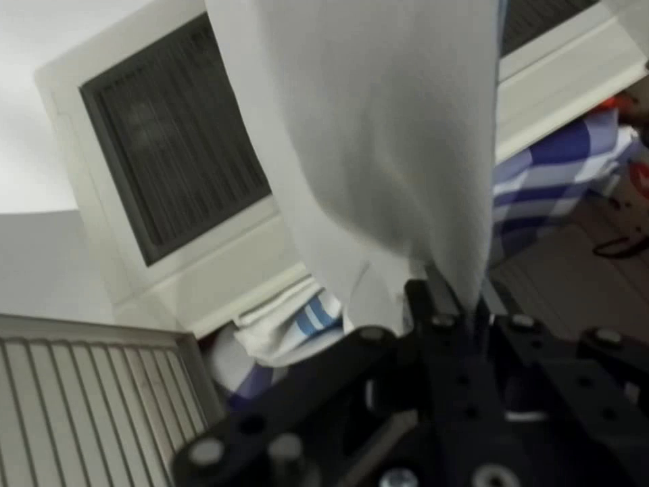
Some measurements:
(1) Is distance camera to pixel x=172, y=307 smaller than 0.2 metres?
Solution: no
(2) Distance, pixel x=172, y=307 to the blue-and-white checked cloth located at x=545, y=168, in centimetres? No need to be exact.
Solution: Roughly 29 centimetres.
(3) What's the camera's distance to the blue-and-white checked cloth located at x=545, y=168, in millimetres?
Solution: It's roughly 368 millimetres from the lens.
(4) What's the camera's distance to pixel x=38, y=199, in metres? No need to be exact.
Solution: I'd estimate 0.60 metres.
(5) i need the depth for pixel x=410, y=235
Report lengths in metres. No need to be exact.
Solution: 0.16 metres, roughly.
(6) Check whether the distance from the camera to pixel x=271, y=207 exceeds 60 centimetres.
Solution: no
